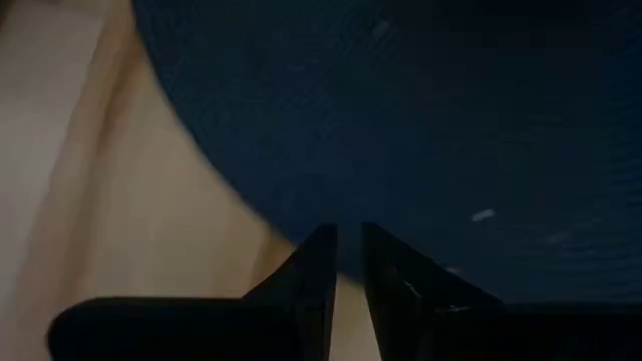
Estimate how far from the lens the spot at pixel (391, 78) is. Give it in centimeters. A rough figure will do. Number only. 14
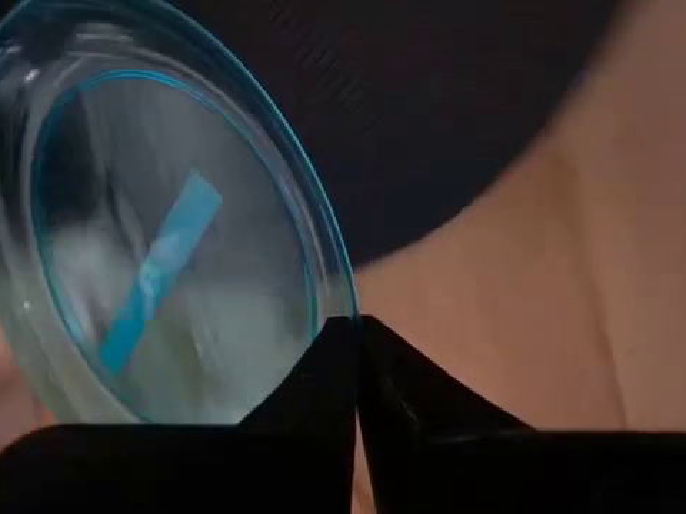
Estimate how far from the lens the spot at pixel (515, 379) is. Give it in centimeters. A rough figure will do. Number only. 21
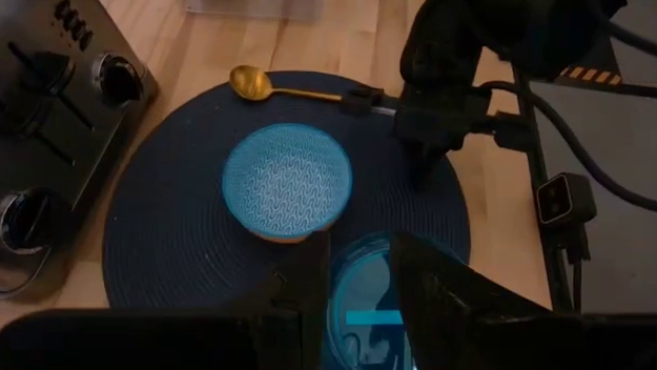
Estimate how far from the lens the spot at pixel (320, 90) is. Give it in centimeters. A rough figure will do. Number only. 44
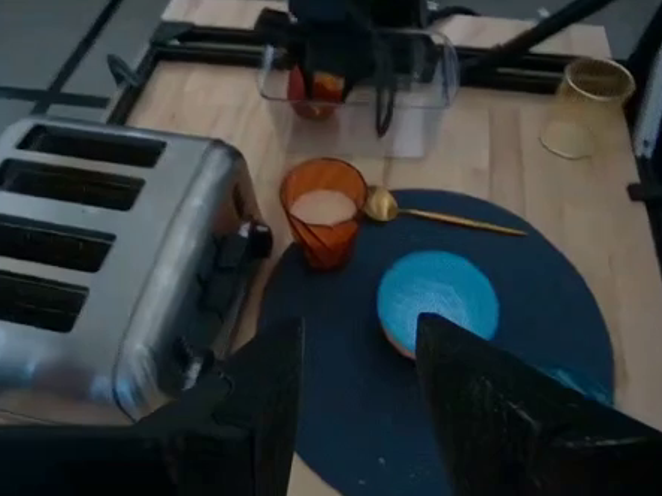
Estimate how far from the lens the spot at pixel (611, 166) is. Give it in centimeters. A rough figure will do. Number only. 66
